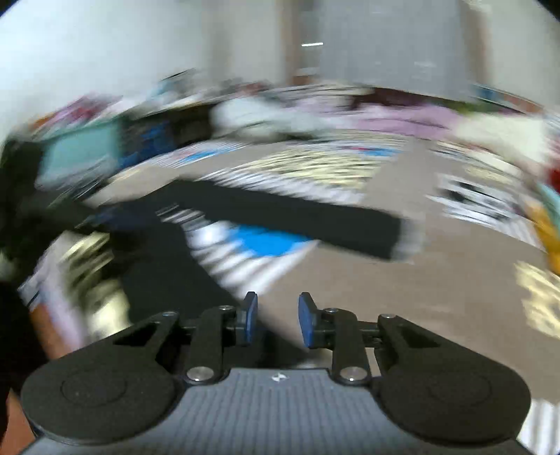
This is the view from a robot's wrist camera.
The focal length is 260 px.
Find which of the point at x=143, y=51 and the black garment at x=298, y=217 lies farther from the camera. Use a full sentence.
Seen from the camera, of the point at x=143, y=51 and the black garment at x=298, y=217 the further one is the point at x=143, y=51.

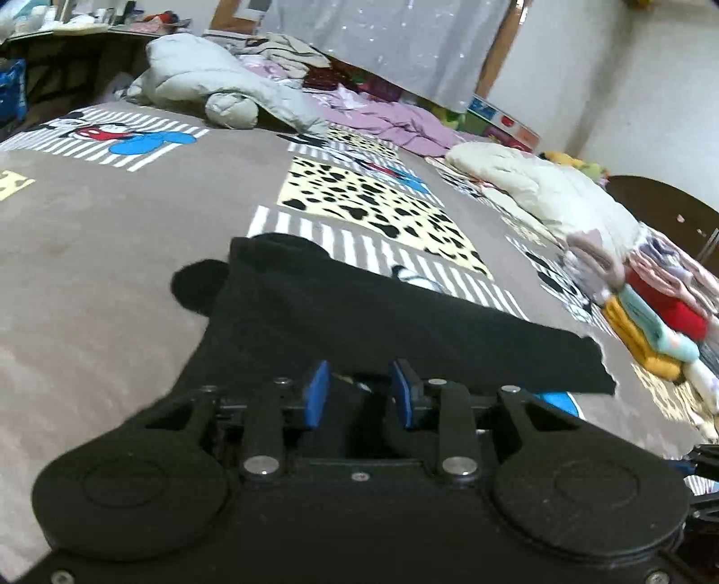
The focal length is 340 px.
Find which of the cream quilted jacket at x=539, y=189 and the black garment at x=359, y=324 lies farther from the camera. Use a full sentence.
Seen from the camera, of the cream quilted jacket at x=539, y=189 and the black garment at x=359, y=324 the further one is the cream quilted jacket.

